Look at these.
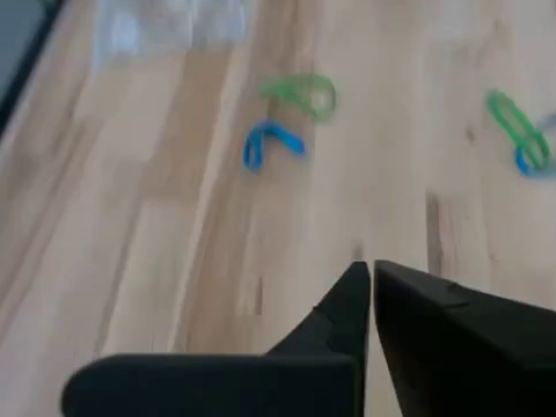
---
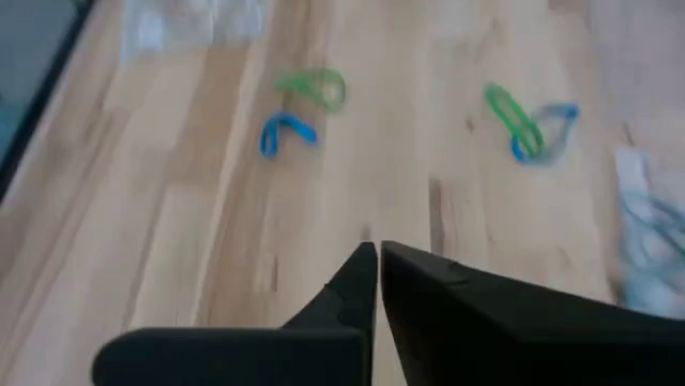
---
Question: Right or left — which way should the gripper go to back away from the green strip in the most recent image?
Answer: left

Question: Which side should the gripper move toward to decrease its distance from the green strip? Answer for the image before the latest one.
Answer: right

